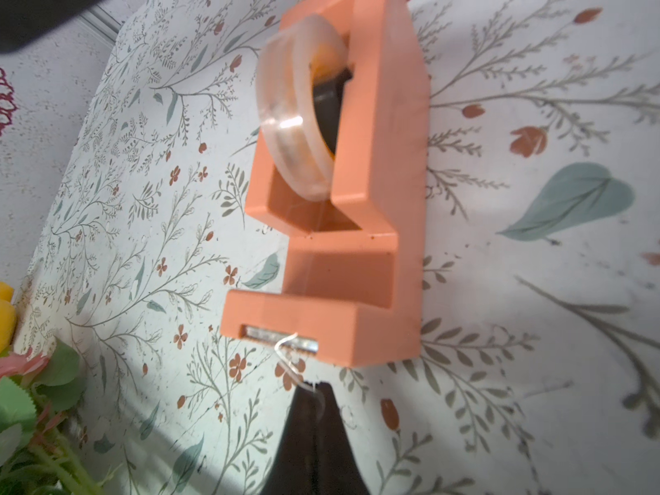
distance from camera to the dispenser at column 375, row 214? Tell me briefly.
Answer:
About 7.3 centimeters.
distance from camera to the point at column 245, row 62? Tell me briefly.
Answer:
About 22.4 centimeters.
distance from camera to the point at column 620, row 313? Tell me briefly.
Answer:
About 8.2 centimeters.
distance from camera to the point at column 443, row 81? Tell me briefly.
Answer:
About 12.7 centimeters.
distance from camera to the point at column 509, row 41? Tell me briefly.
Answer:
About 11.6 centimeters.
distance from camera to the point at column 453, row 451? Tell me briefly.
Answer:
About 9.3 centimeters.
What is the Euclidean distance between the point at column 509, row 41 and the dispenser at column 375, row 214? Tell me briefly.
Answer:
I'd say 10.3 centimeters.
